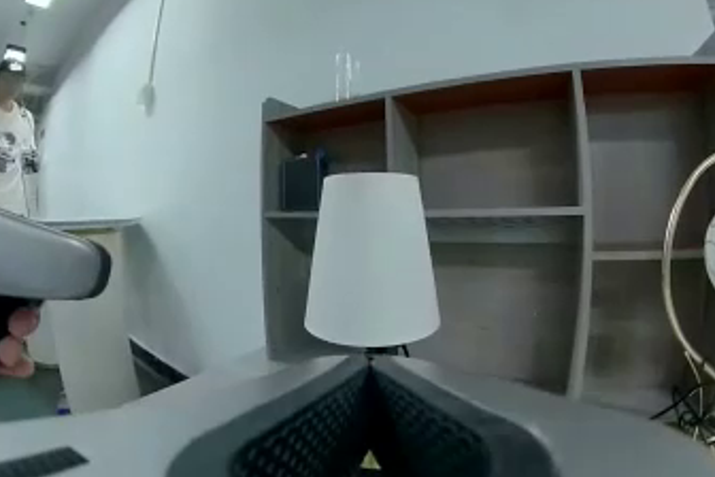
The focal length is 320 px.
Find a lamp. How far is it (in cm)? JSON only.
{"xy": [371, 265], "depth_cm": 30.9}
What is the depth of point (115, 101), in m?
1.548
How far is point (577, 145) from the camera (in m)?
0.434
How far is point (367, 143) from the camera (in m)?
0.718
